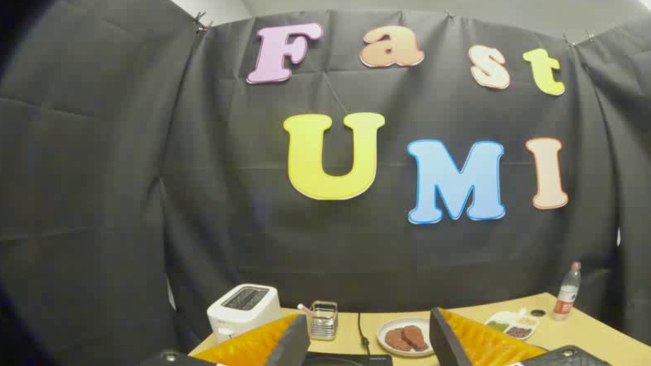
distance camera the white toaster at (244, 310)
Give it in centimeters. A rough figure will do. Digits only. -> 53
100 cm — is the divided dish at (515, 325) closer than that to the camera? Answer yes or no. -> yes
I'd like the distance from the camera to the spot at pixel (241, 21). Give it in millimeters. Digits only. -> 975
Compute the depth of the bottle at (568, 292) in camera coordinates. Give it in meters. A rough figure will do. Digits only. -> 0.48
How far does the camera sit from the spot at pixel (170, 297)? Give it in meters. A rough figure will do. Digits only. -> 0.83
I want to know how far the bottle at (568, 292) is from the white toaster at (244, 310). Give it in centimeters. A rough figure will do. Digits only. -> 93
